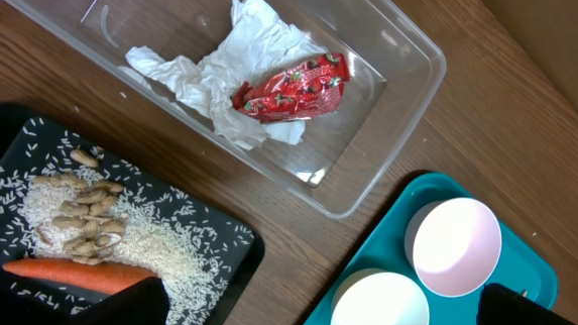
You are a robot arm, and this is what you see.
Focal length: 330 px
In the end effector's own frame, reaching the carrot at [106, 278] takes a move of 216 mm to the left, 157 mm down and 175 mm forward.
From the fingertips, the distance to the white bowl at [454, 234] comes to 366 mm.
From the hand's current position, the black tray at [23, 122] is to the left.
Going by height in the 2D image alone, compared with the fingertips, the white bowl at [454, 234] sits higher.
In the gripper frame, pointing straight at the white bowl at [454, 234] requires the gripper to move down.
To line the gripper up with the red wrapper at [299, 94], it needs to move 24 mm to the left.
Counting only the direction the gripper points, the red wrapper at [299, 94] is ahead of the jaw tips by 243 mm.
